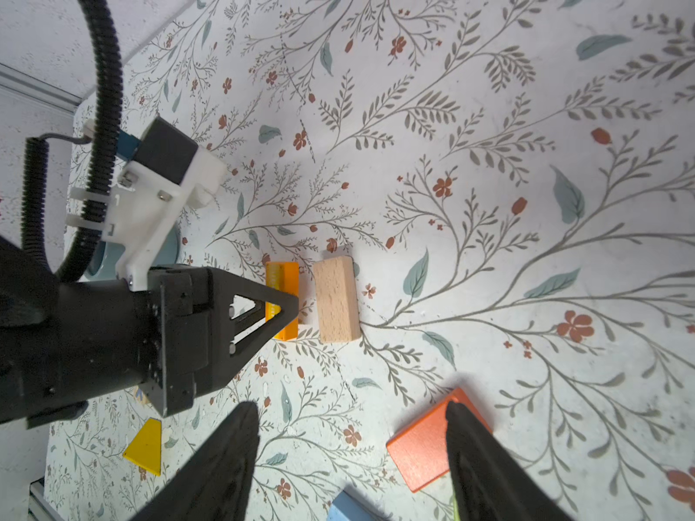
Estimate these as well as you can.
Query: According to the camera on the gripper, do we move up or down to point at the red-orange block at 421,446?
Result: Down.
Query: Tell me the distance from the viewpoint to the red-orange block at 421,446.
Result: 18.0 centimetres.
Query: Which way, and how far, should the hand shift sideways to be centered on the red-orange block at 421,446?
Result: 4.4 centimetres right.
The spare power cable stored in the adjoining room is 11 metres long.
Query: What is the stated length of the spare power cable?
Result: The spare power cable is 11 metres long.
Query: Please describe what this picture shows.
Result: A black robotic gripper with attached cables reaches over a surface with a floral and leaf pattern, on which several coloured blocks are scattered.
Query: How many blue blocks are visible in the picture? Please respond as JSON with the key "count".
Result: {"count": 1}
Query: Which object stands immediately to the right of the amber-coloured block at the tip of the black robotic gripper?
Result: A plain wooden block
